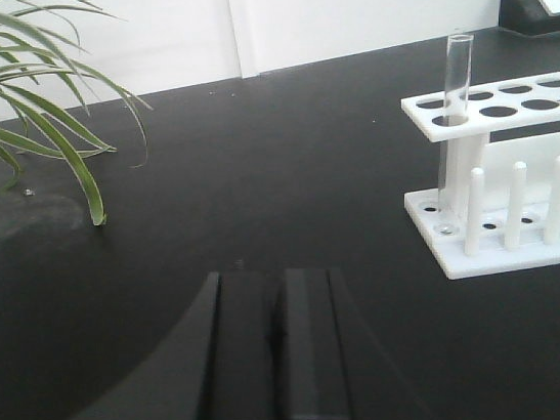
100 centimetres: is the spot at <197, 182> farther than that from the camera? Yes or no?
no
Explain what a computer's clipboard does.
It temporarily stores copied or cut content so that it can be pasted elsewhere.
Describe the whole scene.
A black tabletop fills most of the view, with a white rack holding a clear tube on the right. Long, thin green leaves hang in from the left, and a pale surface runs behind the table. Dark, blurry gripper fingers reach up from the bottom edge.
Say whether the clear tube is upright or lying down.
It is upright.
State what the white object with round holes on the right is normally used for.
It is normally used to hold test tubes upright.
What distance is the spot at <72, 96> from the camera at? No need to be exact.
77 centimetres from the camera.
